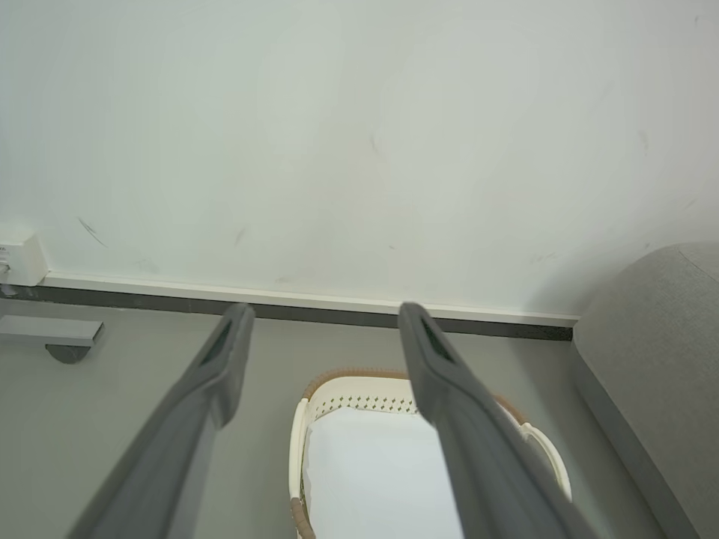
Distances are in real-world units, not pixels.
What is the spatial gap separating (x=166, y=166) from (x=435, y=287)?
538 millimetres

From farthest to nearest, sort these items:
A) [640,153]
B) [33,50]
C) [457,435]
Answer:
[640,153] → [33,50] → [457,435]

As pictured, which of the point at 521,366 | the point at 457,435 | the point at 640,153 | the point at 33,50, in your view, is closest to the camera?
the point at 457,435

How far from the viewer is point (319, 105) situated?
0.54 m

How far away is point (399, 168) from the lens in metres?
0.60

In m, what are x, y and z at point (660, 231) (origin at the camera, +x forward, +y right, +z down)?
(0.731, 0.557, -0.070)

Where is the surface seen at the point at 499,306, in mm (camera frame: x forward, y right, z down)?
(806, 292, 79)

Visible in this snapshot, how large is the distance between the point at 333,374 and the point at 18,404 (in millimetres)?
505

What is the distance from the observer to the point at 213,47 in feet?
1.56

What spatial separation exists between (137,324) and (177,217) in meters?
0.24

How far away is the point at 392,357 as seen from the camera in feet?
2.42

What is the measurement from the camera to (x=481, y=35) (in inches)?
20.11

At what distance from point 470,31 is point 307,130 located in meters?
0.25

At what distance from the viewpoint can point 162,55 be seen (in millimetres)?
472

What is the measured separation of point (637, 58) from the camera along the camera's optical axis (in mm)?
549

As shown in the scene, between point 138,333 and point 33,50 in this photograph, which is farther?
point 138,333

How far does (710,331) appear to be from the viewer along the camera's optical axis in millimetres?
489

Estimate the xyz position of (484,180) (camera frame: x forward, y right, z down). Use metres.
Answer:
(0.633, 0.204, -0.147)

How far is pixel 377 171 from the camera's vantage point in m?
0.60

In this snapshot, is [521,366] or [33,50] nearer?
[33,50]

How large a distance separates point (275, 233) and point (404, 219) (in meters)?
0.23

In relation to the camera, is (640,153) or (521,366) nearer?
(640,153)

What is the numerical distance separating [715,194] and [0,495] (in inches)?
47.82
